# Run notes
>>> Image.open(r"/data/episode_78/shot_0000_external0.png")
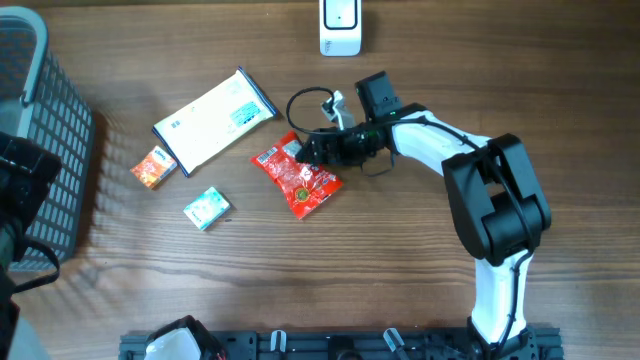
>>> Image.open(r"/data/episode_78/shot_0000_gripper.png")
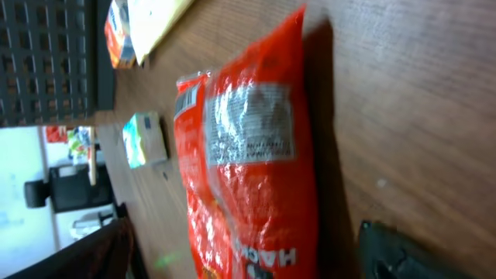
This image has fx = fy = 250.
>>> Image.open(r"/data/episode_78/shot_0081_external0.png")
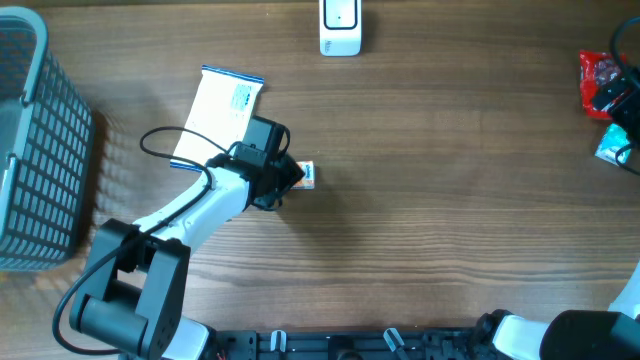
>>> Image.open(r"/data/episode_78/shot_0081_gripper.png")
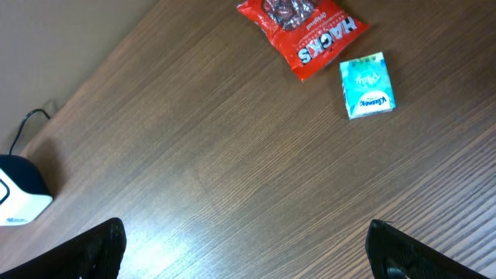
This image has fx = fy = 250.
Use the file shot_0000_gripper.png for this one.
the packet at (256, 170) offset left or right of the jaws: right 0.4 cm
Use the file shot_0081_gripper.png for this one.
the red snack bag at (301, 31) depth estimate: 35.0 cm
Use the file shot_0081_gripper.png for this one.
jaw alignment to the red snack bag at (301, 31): right 7.7 cm; up 6.2 cm
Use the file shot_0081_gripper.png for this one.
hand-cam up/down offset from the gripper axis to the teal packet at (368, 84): up 0.3 cm
